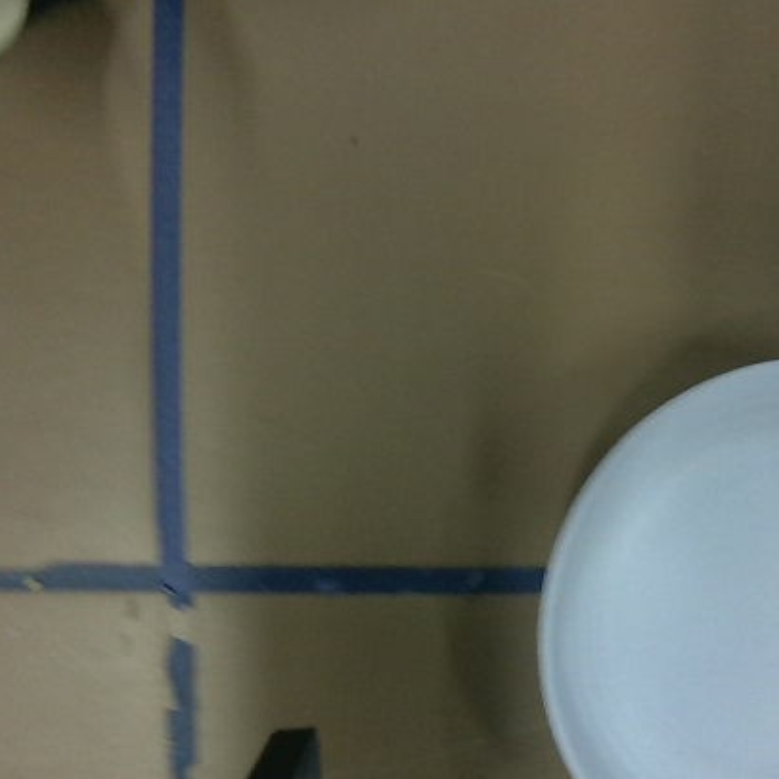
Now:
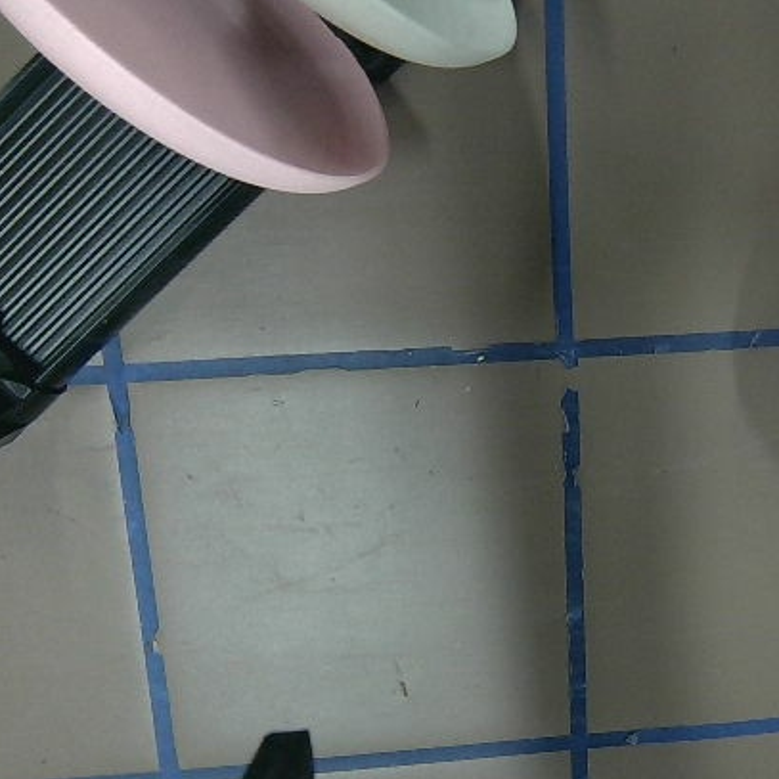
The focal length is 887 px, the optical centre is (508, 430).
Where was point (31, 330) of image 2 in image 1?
out of view
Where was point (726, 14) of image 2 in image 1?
[437, 110]
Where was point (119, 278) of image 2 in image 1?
out of view
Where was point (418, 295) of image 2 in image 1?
out of view
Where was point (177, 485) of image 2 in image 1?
out of view
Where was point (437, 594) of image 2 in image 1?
out of view
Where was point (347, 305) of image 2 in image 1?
out of view
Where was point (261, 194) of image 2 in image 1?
out of view
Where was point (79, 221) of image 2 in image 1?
out of view
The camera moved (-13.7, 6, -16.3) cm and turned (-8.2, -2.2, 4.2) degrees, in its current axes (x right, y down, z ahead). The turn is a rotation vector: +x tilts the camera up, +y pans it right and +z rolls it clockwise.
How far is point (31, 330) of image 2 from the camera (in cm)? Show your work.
Match in image 1: out of view, so can't triangulate
Depth by eye: about 45.0 cm
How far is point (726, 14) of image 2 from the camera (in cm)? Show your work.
Match in image 1: (437, 110)
Lens distortion: small
Corrected for the turn = (437, 110) rotated by (8.2, 2.2, -4.2) degrees = (438, -36)
Parallax in x = 438 - 726 = -288 px
Pixels from centre = 438 - 508 = -70 px
Depth = (focal length * move right - pixels from centre * move ahead) / parallax = (887 * (-13.7) - (-70) * (-16.3)) / (-288) = (-12151.9 - 1141) / (-288) = -13292.9 / (-288) = 46.2 cm
